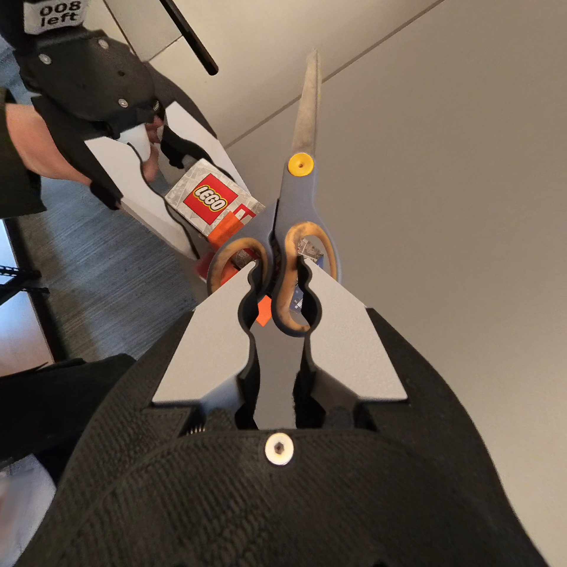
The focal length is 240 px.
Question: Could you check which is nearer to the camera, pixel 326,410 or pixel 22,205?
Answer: pixel 326,410

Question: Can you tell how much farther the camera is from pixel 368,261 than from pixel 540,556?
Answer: about 248 mm

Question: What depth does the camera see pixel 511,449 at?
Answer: about 239 mm

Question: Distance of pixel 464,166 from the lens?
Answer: about 284 mm

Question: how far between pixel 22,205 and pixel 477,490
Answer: about 333 mm

